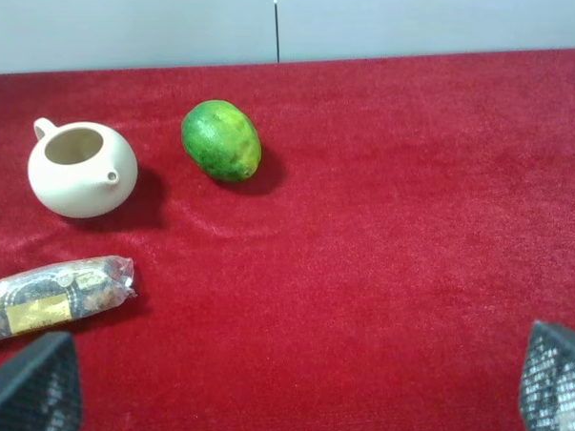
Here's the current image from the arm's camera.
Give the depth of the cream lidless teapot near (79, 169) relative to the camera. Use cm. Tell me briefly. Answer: Around 47.0 cm.
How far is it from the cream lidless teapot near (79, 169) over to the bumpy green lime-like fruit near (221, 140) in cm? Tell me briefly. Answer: About 11.8 cm, straight-line.
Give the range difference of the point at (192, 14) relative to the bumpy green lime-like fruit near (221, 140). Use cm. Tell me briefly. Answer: The gap is 14.3 cm.
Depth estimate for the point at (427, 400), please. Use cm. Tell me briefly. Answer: Around 39.8 cm.
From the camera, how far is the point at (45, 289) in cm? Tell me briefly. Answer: I'd say 42.8 cm.
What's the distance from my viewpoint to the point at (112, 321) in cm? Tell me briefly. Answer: Its depth is about 44.3 cm.
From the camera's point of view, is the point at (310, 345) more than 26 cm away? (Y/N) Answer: Y
